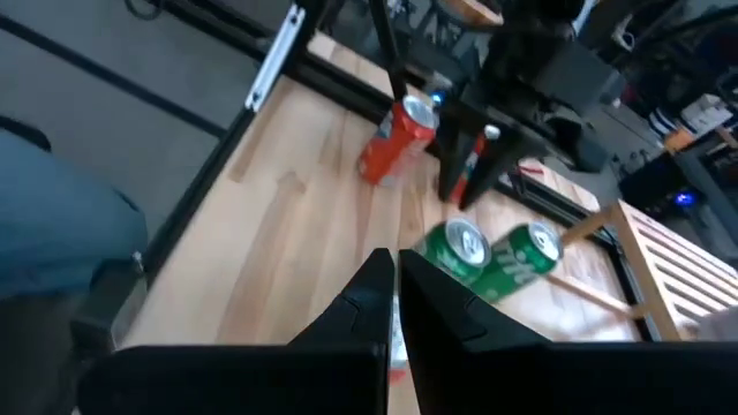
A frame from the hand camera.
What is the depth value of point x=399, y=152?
48.1 cm.
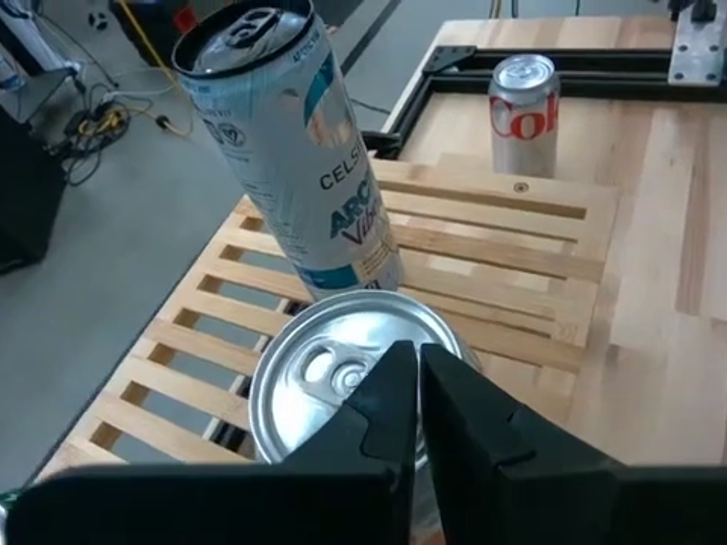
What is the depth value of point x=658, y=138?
52.1 cm.
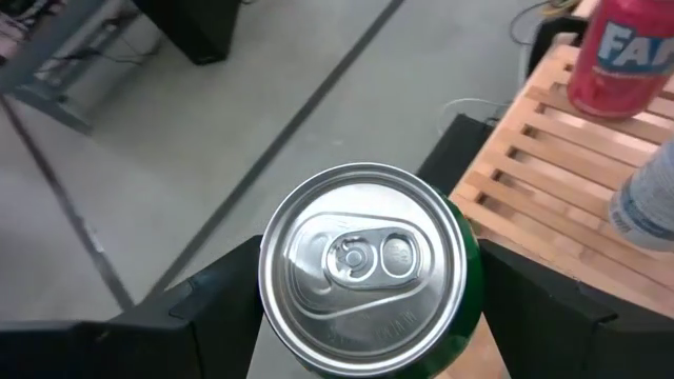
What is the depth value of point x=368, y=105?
166.1 cm.
